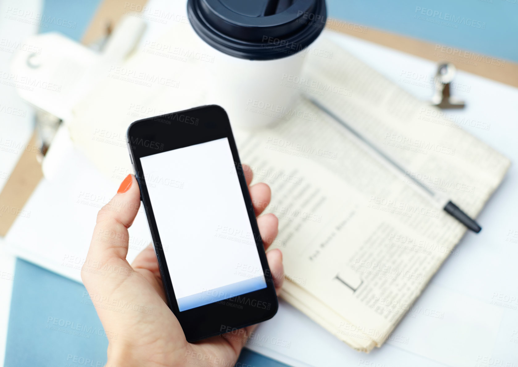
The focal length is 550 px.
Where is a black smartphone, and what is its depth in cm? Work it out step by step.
Position in the image: (201, 221)
Edge pixels: (172, 113), (232, 328)
Span in pixels = √((232 − 172)² + (328 − 113)²) = 223 px
True span ≈ 11.8 cm
Depth = focal length × true span / span in pixels = 550 × 11.8 / 223 = 29.1 cm
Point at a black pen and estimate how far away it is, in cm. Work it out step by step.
Position in the image: (398, 167)
Edge pixels: (309, 98), (478, 230)
Span in pixels = √((478 − 309)² + (230 − 98)²) = 214 px
True span ≈ 13.2 cm
Depth = focal length × true span / span in pixels = 550 × 13.2 / 214 = 33.9 cm
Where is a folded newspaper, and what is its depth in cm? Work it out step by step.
Position in the image: (329, 180)
Edge pixels: (108, 78), (456, 239)
Span in pixels = √((456 − 108)² + (239 − 78)²) = 383 px
True span ≈ 24.3 cm
Depth = focal length × true span / span in pixels = 550 × 24.3 / 383 = 34.9 cm
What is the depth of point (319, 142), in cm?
35.8
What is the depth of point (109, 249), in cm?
27.5
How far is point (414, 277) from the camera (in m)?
0.32
